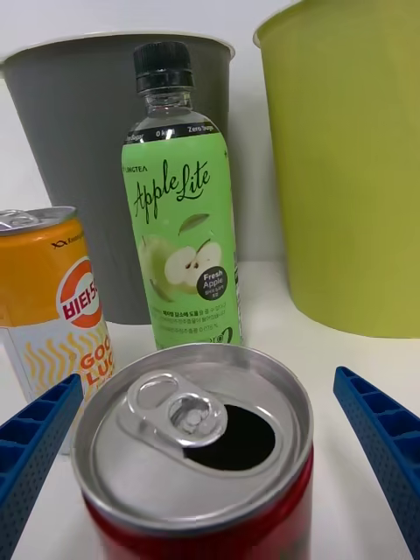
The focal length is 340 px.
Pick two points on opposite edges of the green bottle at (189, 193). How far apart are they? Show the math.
Real size ≈ 6.0 cm
Opposite edges: (128, 200), (230, 189)
Size in the image = √((230 - 128)² + (200 - 189)²) = 103 px
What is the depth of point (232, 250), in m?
0.214
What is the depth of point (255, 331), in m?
0.299
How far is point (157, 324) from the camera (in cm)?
22.7
